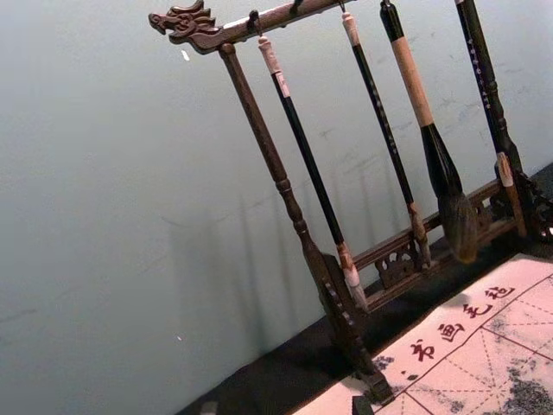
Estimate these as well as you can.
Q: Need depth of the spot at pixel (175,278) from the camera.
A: 38 centimetres
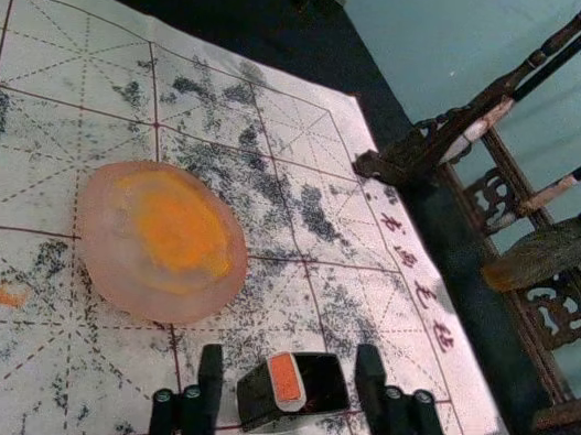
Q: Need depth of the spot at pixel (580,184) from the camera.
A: 41 centimetres
